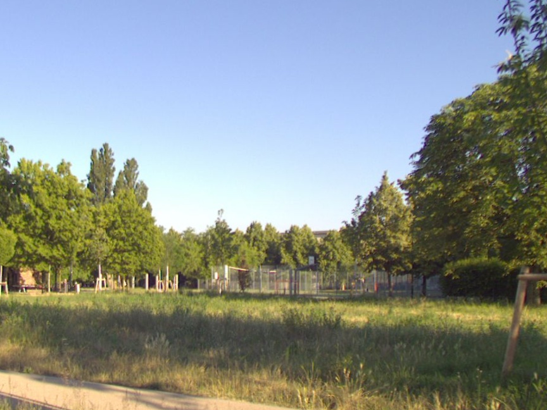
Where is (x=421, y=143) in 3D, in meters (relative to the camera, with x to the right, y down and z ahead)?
(7.10, -2.88, 33.62)

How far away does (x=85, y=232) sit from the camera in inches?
1931

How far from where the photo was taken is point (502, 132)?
27.5 metres

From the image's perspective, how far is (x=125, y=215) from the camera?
189 feet

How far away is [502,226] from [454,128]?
5272 mm

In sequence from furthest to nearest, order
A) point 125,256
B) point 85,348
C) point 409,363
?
point 125,256 > point 85,348 > point 409,363

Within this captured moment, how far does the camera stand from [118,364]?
29.2 feet

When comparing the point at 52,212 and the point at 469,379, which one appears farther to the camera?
the point at 52,212

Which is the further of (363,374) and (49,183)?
(49,183)

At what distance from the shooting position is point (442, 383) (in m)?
7.53

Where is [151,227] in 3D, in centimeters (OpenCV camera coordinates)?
(-1114, 191, 5694)

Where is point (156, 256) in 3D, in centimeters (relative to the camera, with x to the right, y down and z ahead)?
(-1062, 447, 5630)

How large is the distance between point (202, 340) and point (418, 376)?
5.72 metres

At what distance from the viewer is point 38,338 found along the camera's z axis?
1109 centimetres

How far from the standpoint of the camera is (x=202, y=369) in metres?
8.96

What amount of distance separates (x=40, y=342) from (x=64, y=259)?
122 ft

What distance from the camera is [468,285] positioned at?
124 ft

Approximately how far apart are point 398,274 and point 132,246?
22.5m

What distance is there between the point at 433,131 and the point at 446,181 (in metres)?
3.10

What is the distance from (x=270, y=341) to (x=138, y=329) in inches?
131

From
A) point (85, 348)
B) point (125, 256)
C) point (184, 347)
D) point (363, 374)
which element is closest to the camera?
point (363, 374)

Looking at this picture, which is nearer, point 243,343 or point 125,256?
point 243,343

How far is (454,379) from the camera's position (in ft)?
27.3
